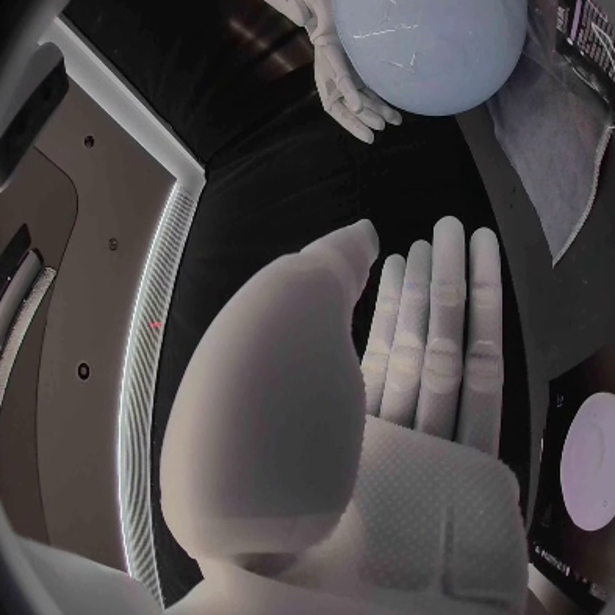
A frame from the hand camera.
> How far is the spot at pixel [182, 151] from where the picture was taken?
It's about 123.8 cm away.
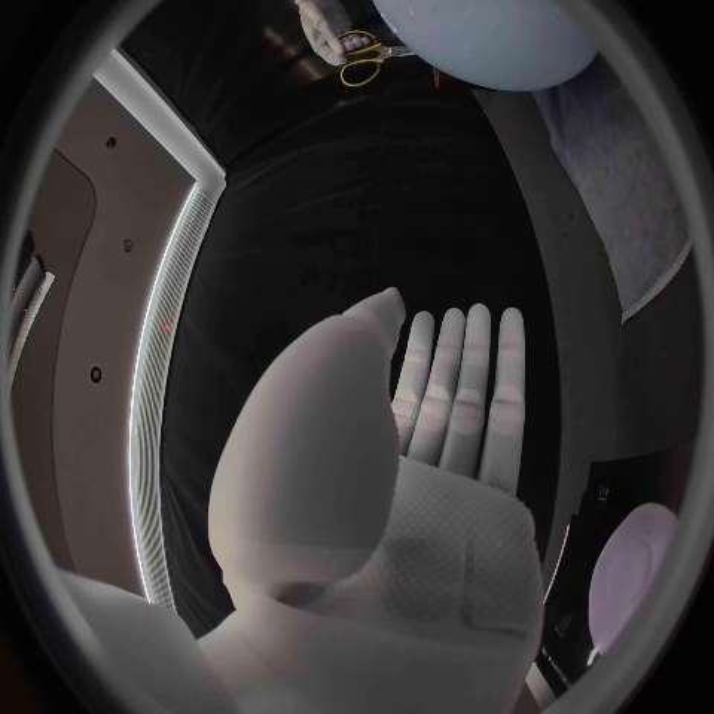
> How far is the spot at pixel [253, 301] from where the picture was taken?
It's about 73.0 cm away.
